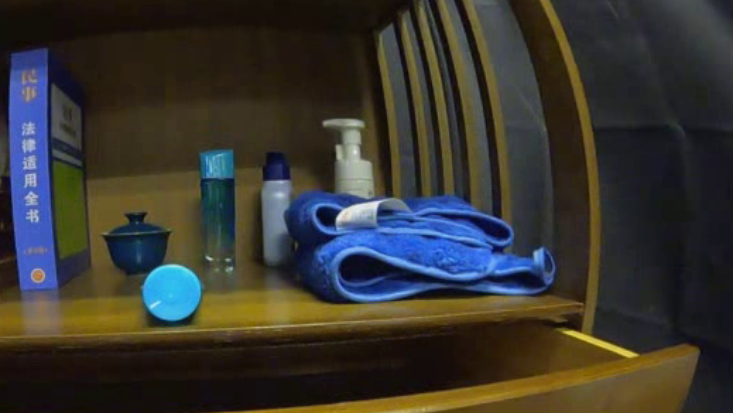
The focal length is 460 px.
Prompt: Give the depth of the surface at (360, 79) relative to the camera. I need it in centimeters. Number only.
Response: 64.0

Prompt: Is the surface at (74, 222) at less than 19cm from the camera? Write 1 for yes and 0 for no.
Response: 0

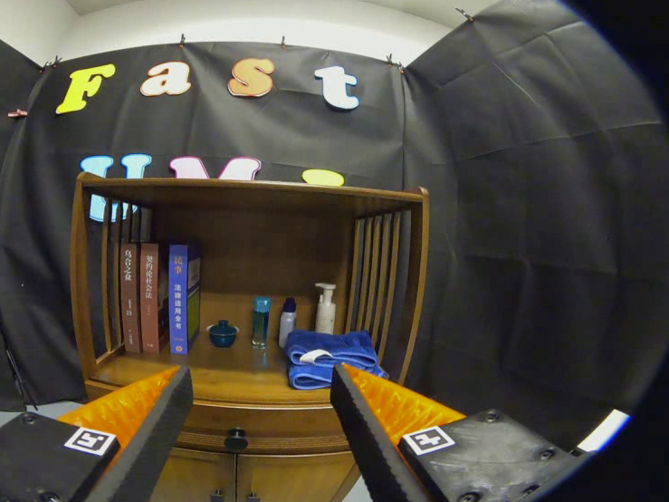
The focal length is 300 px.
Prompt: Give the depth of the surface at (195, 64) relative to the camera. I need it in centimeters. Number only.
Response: 96.8

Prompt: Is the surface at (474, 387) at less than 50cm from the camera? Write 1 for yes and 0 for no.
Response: 0

